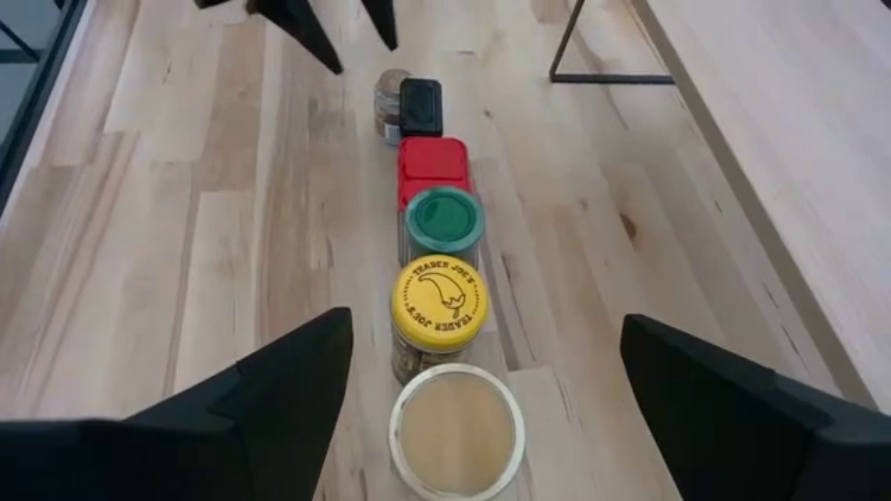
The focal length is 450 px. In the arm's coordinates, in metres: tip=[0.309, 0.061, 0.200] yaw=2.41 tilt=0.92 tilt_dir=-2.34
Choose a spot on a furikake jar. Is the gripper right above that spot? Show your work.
Furikake jar: at (458, 434)
Spot straight below the gripper: (459, 421)
Error right in the image ≈ 0.000 m
Error up in the image ≈ -0.006 m
Image right, in the arm's axes = (cos(yaw), sin(yaw)) = (cos(2.41), sin(2.41)) = (-0.744, 0.668)
Image up, in the arm's axes = (-sin(yaw), cos(yaw)) = (-0.668, -0.744)
Move = error right × image right + error up × image up = 0.000 × (-0.744, 0.668) + (-0.006) × (-0.668, -0.744) = (0.004, 0.004) m
New position = tip + move = (0.309, 0.061) + (0.004, 0.004) = (0.313, 0.065) m
Distance to move = √(0.004² + 0.004²) = 0.006 m
Lined up (within 0.02 m)? 0.006 < 0.02, so yes
